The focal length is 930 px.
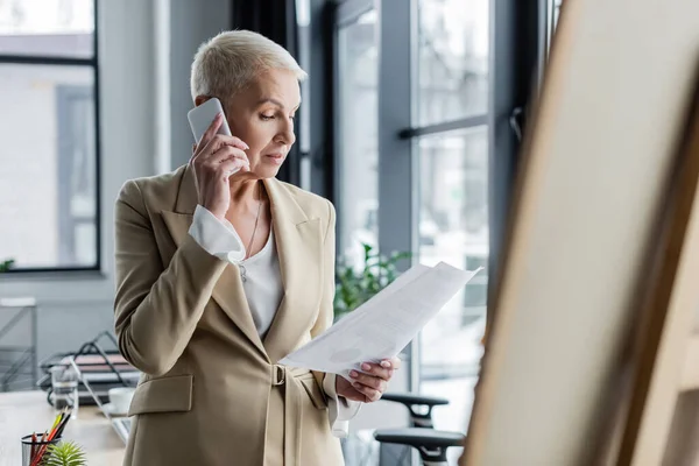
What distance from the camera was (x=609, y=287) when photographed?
24.1 inches

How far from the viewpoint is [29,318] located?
602 centimetres

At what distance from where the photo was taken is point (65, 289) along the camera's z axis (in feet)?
20.3

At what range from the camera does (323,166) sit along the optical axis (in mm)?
4973

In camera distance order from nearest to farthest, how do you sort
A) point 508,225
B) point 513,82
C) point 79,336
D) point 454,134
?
point 508,225
point 513,82
point 454,134
point 79,336

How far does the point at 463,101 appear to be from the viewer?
344 cm

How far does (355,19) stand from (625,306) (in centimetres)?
423

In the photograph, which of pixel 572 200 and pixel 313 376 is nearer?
pixel 572 200

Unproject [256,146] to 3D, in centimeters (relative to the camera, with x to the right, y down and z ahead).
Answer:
(-14, -13, 142)

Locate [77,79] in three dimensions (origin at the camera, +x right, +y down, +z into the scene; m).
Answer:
(-1.88, -1.06, 6.40)

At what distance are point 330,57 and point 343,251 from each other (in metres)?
1.06

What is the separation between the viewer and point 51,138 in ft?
20.9

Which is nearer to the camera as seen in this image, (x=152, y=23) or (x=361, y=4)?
(x=361, y=4)

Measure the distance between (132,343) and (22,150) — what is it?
5.32 metres

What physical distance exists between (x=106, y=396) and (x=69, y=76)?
388 centimetres

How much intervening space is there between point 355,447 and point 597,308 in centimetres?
314

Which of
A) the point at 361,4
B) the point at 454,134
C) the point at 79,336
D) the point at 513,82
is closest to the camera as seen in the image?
the point at 513,82

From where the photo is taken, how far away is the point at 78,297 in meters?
6.18

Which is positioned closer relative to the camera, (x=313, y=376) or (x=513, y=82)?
(x=313, y=376)

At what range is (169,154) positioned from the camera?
5.63 m

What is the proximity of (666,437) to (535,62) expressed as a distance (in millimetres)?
2376

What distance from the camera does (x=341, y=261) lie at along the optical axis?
4.10 m

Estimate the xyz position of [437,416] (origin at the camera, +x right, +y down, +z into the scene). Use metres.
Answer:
(0.34, 0.71, 3.60)
